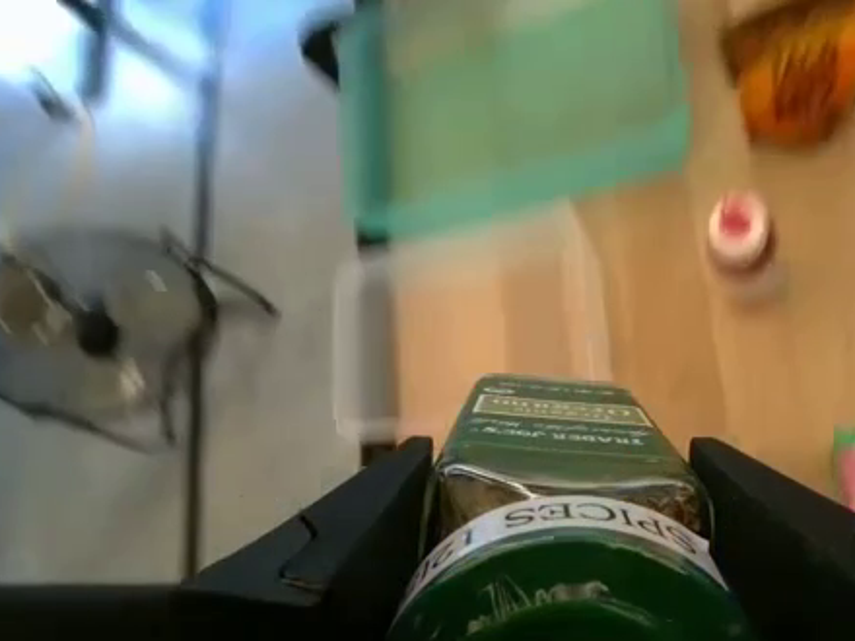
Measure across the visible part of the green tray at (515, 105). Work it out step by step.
Real span ≈ 26.5 cm
Edge pixels: (343, 122), (687, 100)
Apparent span = √((687 − 343)² + (122 − 100)²) = 345 px
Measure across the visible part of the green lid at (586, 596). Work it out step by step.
Real span ≈ 3.6 cm
Edge pixels: (406, 599), (728, 595)
Apparent span = √((728 − 406)² + (599 − 595)²) = 322 px
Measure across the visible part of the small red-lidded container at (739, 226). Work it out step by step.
Real span ≈ 3.3 cm
Edge pixels: (707, 253), (776, 241)
Apparent span = √((776 − 707)² + (253 − 241)²) = 70 px
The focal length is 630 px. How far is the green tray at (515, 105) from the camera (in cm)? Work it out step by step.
Depth = focal length × real span / apparent span = 630 × 26.5 / 345 = 48.4 cm
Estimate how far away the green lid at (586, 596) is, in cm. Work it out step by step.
Depth = focal length × real span / apparent span = 630 × 3.6 / 322 = 7.0 cm
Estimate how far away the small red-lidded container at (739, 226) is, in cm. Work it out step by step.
Depth = focal length × real span / apparent span = 630 × 3.3 / 70 = 29.7 cm
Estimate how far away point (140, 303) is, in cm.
156.2
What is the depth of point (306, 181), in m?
1.820
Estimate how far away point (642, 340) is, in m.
0.414
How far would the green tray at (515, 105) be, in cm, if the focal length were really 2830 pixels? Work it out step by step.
Depth = focal length × real span / apparent span = 2830 × 26.5 / 345 = 217.4 cm
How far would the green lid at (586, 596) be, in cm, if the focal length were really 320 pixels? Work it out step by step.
Depth = focal length × real span / apparent span = 320 × 3.6 / 322 = 3.6 cm
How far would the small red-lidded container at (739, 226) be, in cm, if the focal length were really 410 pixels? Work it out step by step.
Depth = focal length × real span / apparent span = 410 × 3.3 / 70 = 19.3 cm
